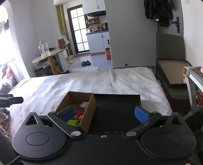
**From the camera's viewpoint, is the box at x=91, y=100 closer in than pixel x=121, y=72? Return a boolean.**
True

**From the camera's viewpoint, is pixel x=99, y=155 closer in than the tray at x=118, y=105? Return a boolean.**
True

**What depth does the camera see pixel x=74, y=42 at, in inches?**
117.3 inches

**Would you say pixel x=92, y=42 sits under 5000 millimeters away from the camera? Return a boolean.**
True

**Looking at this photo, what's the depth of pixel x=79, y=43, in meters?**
3.018 meters

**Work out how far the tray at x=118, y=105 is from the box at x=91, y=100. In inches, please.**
5.5 inches

